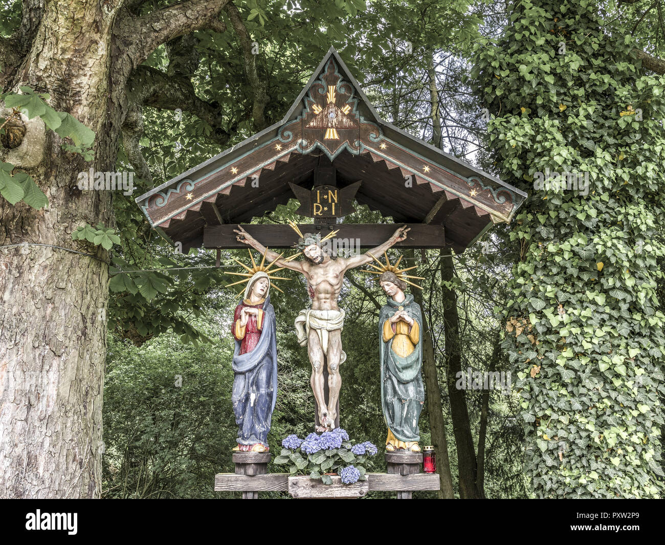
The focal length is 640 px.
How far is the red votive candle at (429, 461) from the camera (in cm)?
583.2
